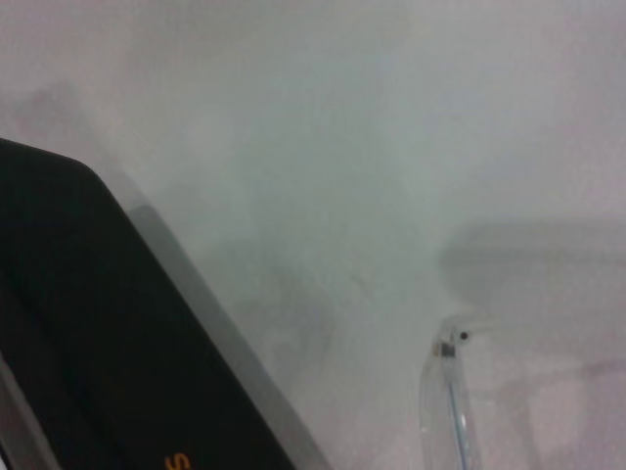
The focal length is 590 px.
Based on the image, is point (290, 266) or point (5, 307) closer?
point (5, 307)

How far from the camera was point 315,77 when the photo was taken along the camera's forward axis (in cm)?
26.4

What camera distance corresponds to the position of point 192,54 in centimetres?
27.2

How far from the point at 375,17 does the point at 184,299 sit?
154 millimetres

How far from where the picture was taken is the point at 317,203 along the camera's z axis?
242 millimetres

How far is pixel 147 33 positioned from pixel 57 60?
4.3 cm

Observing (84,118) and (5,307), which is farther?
(84,118)

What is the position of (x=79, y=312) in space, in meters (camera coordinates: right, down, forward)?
(-0.068, 0.021, 0.169)

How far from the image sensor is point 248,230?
0.784 ft

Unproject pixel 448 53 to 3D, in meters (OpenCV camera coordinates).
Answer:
(0.057, -0.082, 0.265)

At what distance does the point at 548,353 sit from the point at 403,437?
0.06 m

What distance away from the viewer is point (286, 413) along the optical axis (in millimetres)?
212

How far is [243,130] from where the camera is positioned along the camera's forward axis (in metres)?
0.26

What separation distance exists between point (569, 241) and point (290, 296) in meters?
0.11

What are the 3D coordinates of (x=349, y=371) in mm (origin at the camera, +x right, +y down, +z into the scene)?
(11, 49, 216)

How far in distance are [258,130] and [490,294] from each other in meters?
0.12

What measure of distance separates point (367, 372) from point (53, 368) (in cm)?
10.7

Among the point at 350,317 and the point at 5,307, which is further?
the point at 350,317

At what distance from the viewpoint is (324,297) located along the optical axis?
0.23 m

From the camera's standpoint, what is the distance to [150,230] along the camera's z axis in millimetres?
241

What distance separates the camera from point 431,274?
0.23 m
